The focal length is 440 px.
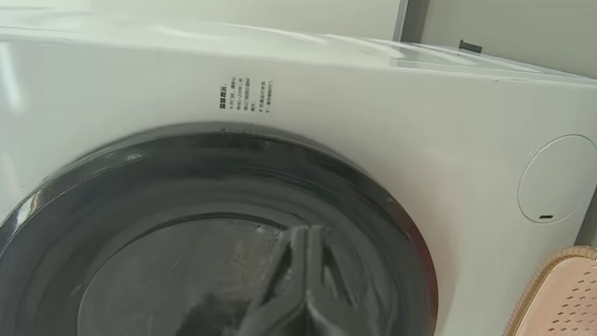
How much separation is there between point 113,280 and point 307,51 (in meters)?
0.305

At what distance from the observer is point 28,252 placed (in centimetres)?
38.9

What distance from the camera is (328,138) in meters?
0.422

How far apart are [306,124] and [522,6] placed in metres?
0.517

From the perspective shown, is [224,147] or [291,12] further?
[291,12]

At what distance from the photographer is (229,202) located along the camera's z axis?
1.411 ft

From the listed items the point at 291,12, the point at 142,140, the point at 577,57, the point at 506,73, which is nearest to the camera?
the point at 142,140

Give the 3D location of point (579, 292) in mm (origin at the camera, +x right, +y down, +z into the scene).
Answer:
(301, 131, 429)

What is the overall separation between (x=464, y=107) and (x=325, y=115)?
5.67 inches

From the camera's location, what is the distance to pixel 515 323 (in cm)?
45.1

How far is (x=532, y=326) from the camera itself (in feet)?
1.474

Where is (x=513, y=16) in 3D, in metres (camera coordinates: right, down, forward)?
(0.361, -0.252, 0.739)

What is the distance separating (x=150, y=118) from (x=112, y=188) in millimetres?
68

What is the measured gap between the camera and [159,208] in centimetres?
41.2

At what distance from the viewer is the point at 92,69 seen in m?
0.373

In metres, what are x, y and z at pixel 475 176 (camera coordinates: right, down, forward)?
(0.195, 0.009, 0.470)

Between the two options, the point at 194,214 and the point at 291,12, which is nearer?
the point at 194,214

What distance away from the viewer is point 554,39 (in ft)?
2.095

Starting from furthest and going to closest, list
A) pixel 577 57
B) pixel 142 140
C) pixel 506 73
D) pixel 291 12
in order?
pixel 291 12 → pixel 577 57 → pixel 506 73 → pixel 142 140

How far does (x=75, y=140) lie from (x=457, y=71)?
35.6 centimetres

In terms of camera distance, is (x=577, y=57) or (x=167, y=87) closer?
(x=167, y=87)

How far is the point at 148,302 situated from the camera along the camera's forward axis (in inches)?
19.17

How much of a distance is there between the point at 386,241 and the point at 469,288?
164 millimetres
